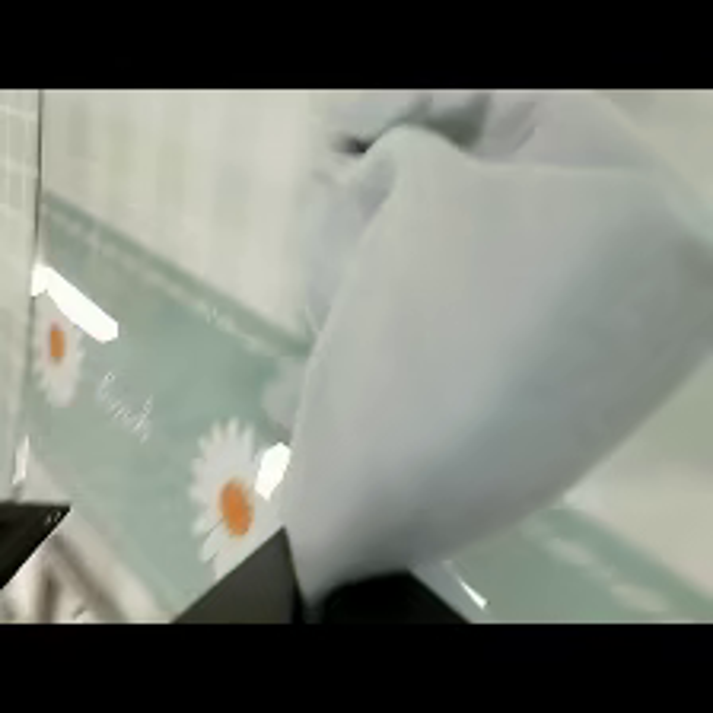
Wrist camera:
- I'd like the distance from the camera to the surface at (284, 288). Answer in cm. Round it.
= 46
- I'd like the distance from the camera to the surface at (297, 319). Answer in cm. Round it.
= 46
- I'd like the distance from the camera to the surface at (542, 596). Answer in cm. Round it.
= 35
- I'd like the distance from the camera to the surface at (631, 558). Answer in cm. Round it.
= 31
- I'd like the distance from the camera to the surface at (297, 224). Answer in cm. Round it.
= 44
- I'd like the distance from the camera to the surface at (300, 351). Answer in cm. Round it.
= 46
